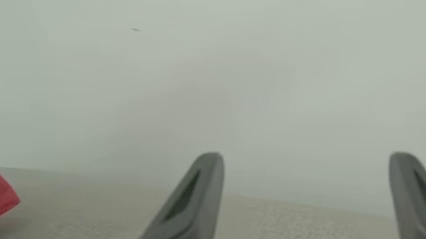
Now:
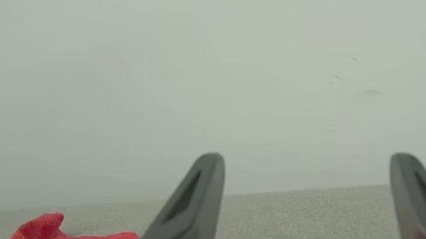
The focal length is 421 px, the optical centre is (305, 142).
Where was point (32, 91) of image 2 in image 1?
[245, 71]
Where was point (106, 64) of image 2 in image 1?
[325, 49]
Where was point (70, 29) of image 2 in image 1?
[294, 8]
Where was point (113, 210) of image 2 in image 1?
[323, 219]
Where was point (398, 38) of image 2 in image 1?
out of view
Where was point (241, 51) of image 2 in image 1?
out of view
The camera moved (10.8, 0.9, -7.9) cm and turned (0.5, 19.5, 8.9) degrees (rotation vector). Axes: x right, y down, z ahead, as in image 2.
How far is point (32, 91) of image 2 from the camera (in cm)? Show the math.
In image 1: (245, 71)
Lens distortion: too large to triangulate
Depth ≈ 58.6 cm
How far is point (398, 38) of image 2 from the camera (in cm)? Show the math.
In image 1: out of view, so can't triangulate
Depth ≈ 58.0 cm
